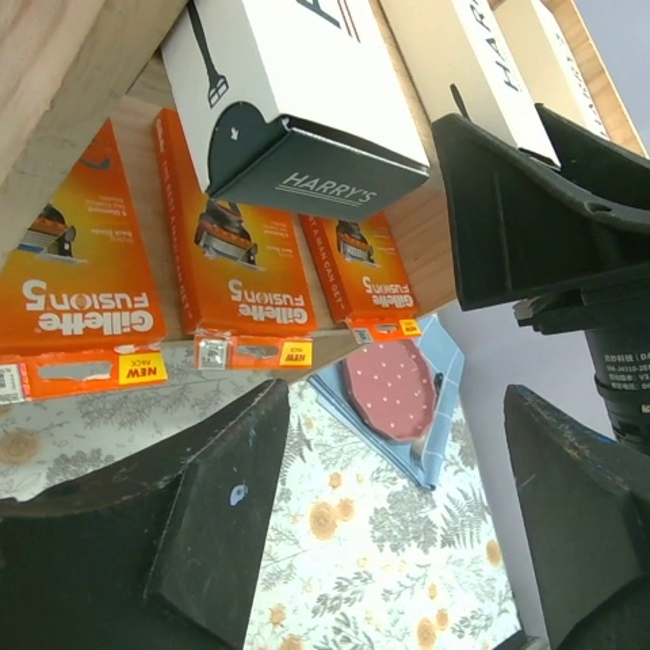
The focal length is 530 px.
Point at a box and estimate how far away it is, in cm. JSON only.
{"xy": [289, 95], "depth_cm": 11.0}
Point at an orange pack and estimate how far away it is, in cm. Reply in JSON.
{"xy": [245, 297], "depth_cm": 37.7}
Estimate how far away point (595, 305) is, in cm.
20.8
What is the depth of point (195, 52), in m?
0.121
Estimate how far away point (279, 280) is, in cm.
40.7
